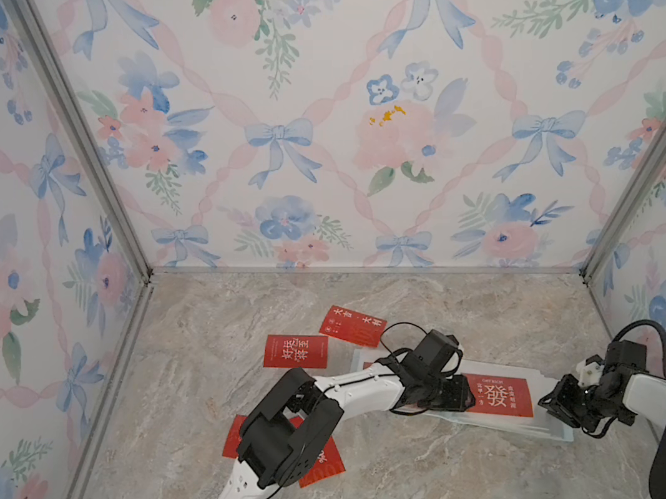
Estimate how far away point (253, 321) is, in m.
1.129
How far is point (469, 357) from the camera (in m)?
1.062
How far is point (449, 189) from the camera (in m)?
1.087
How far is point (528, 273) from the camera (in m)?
1.238
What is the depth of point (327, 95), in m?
0.920
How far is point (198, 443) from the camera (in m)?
0.934
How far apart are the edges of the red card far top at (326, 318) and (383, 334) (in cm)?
14.2
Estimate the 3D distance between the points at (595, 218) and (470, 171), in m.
0.356
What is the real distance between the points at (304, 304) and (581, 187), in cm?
70.2
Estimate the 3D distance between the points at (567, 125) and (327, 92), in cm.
49.9
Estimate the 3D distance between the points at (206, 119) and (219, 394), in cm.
57.4
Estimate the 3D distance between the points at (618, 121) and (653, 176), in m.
0.154
